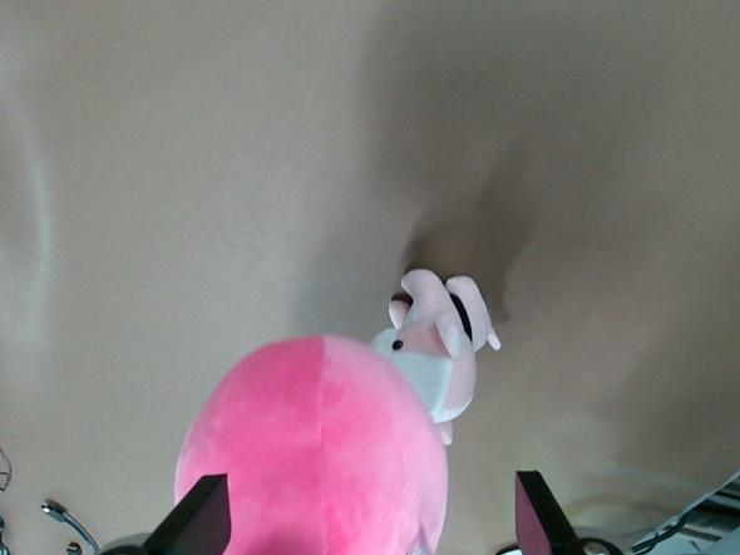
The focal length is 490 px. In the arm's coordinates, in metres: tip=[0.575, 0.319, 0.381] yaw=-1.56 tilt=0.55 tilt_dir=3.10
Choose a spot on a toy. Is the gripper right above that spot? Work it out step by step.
Toy: pixel (315, 477)
Where the gripper would land: (401, 122)
Offset right in the image ≈ -0.022 m
Offset up in the image ≈ -0.013 m
Image right, in the arm's axes = (cos(yaw), sin(yaw)) = (cos(-1.56), sin(-1.56)) = (0.011, -1.000)
Image up, in the arm's axes = (-sin(yaw), cos(yaw)) = (1.000, 0.011)
Move = offset right × image right + offset up × image up = -0.022 × (0.011, -1.000) + (-0.013) × (1.000, 0.011) = (-0.013, 0.022) m
New position = tip + move = (0.575, 0.319) + (-0.013, 0.022) = (0.562, 0.341) m
Distance to move = √((-0.013)² + 0.022²) = 0.026 m
Lined up (within 0.02 m)? 0.026 ≥ 0.02, so no
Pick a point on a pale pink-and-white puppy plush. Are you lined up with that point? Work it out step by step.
Pale pink-and-white puppy plush: pixel (439, 340)
Where the gripper would land: (401, 122)
Offset right in the image ≈ 0.039 m
Offset up in the image ≈ -0.163 m
Image right, in the arm's axes = (cos(yaw), sin(yaw)) = (cos(-1.56), sin(-1.56)) = (0.011, -1.000)
Image up, in the arm's axes = (-sin(yaw), cos(yaw)) = (1.000, 0.011)
Move = offset right × image right + offset up × image up = 0.039 × (0.011, -1.000) + (-0.163) × (1.000, 0.011) = (-0.163, -0.041) m
New position = tip + move = (0.575, 0.319) + (-0.163, -0.041) = (0.412, 0.278) m
Distance to move = √((-0.163)² + (-0.041)²) = 0.168 m
Lined up (within 0.02 m)? 0.168 ≥ 0.02, so no
